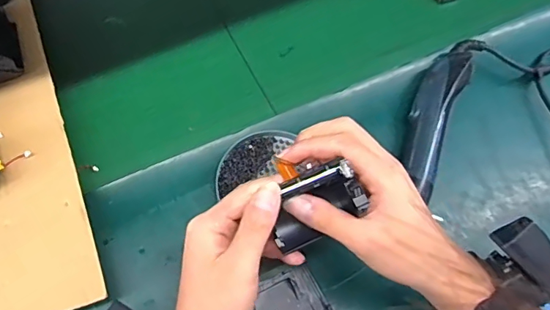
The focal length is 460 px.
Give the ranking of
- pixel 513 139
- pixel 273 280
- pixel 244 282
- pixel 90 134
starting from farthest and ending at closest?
pixel 513 139
pixel 90 134
pixel 273 280
pixel 244 282

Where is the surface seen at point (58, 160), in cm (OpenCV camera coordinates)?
(-20.2, 0.4, 40.5)

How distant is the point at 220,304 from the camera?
12.38 inches

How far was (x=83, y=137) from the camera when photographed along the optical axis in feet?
1.557

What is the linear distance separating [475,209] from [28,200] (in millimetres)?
433

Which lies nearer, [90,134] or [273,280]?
[273,280]

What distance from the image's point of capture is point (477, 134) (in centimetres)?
52.9

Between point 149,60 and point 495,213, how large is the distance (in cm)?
40.0

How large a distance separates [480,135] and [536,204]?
0.085m

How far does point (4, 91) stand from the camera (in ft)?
1.412

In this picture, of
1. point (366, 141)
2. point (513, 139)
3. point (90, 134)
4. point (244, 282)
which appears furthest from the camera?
point (513, 139)

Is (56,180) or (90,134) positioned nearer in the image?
(56,180)

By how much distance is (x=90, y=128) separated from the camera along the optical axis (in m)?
0.481

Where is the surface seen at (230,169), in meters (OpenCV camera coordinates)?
(-0.047, 0.015, 0.461)

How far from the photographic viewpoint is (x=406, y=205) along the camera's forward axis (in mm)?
349

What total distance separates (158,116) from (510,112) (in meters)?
0.385

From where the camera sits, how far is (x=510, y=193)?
510mm

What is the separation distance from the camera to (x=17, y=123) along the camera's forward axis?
1.369 feet

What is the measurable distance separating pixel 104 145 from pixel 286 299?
0.807ft

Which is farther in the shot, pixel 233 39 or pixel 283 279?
pixel 233 39

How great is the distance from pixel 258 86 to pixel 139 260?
23.5 centimetres

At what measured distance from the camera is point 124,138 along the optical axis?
1.601ft

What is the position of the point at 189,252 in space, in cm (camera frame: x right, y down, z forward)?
(-6.3, 7.1, 32.7)
